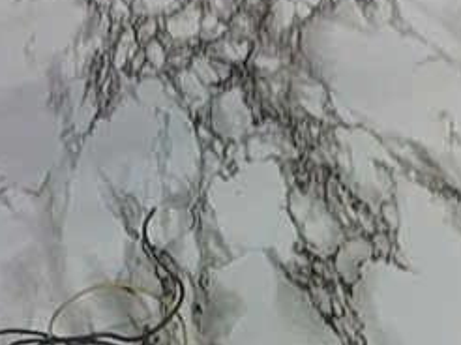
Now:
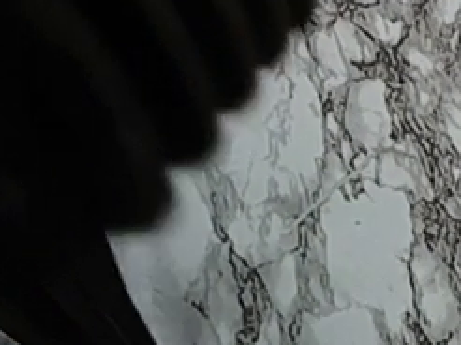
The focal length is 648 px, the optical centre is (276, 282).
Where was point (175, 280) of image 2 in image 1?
[105, 275]
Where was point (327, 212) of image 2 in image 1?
[211, 194]
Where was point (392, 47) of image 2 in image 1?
[242, 62]
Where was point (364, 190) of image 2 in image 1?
[238, 169]
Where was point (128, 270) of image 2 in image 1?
[71, 279]
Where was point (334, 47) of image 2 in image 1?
[194, 79]
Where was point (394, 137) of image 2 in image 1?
[256, 124]
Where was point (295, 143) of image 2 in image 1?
[176, 155]
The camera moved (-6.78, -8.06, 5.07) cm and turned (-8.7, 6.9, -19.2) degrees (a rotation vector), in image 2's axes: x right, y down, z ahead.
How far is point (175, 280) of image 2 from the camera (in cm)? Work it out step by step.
Match in image 1: (105, 275)
Lens distortion: small
Corrected for the turn = (105, 275) rotated by (8.7, -6.9, 19.2) degrees = (45, 102)
Shift in y = 102 - 280 = -178 px
Pixels from centre = 102 - 282 = -180 px
Depth = (focal length * move down - pixels from centre * move ahead) / shift = (648 * (-8.06) - (-180) * 5.07) / (-178) = (-5222.88 - (-912.6)) / (-178) = -4310.28 / (-178) = 24.2 cm
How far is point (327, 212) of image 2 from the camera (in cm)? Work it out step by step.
Match in image 1: (211, 194)
Lens distortion: small
Corrected for the turn = (211, 194) rotated by (8.7, -6.9, 19.2) degrees = (180, 59)
Shift in y = 59 - 212 = -153 px
Pixels from centre = 59 - 282 = -223 px
Depth = (focal length * move down - pixels from centre * move ahead) / shift = (648 * (-8.06) - (-223) * 5.07) / (-153) = (-5222.88 - (-1130.61)) / (-153) = -4092.27 / (-153) = 26.7 cm
